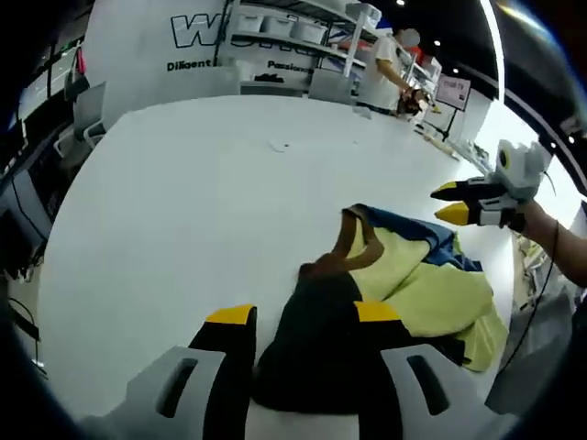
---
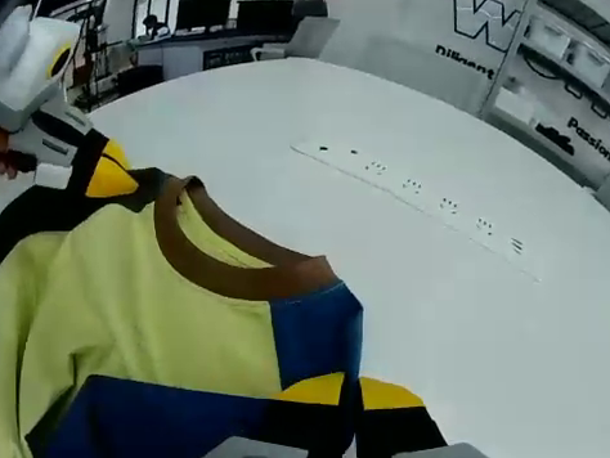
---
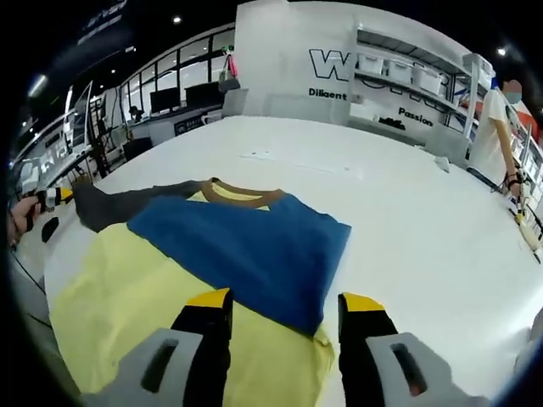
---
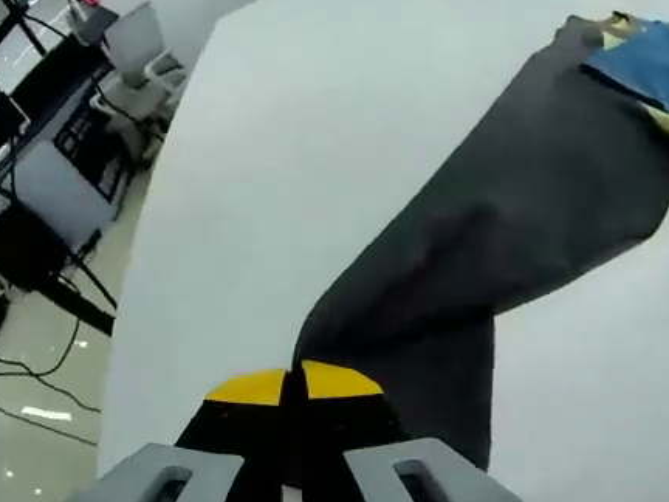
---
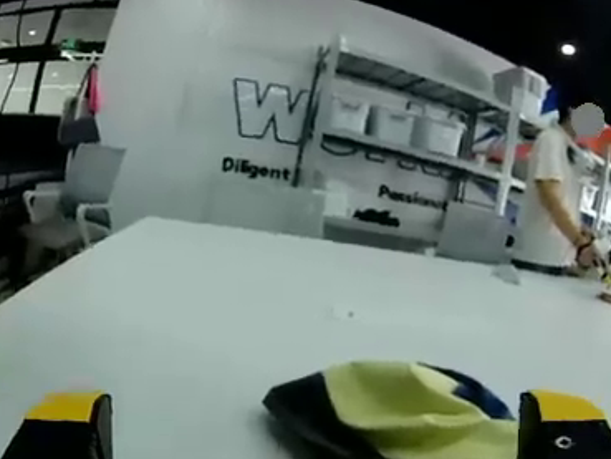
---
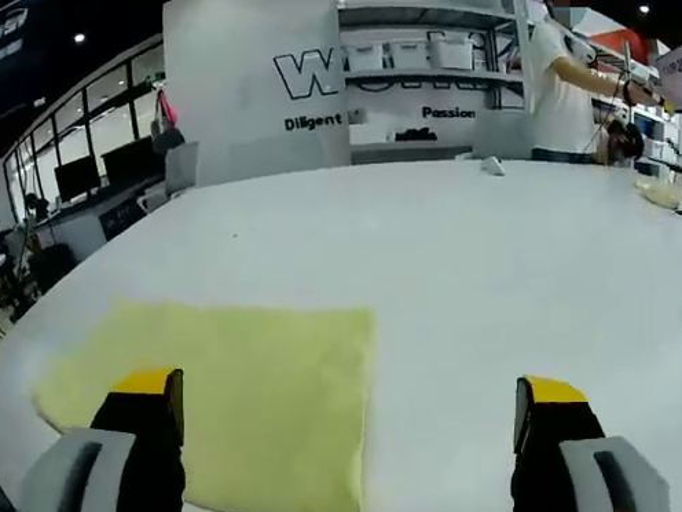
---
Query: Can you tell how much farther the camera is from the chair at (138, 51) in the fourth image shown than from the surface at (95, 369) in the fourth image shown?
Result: ~10.7 inches
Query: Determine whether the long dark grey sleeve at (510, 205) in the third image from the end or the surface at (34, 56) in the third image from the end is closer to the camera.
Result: the long dark grey sleeve at (510, 205) in the third image from the end
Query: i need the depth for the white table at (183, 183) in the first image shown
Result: ~9.6 inches
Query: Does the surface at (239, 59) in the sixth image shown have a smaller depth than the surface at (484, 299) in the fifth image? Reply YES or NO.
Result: NO
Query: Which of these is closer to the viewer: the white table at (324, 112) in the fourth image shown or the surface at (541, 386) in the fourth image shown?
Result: the surface at (541, 386) in the fourth image shown
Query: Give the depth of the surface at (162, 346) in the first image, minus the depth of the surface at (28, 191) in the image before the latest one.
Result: -60.1 inches
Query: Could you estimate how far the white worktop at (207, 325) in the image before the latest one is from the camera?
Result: ~16.4 inches
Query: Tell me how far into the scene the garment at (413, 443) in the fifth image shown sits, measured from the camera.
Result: ~8.6 inches
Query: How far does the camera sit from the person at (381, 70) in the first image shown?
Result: ~39.5 inches
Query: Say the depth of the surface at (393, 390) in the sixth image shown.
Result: ~8.3 inches
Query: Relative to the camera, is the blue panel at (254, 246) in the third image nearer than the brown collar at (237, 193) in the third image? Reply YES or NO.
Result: YES
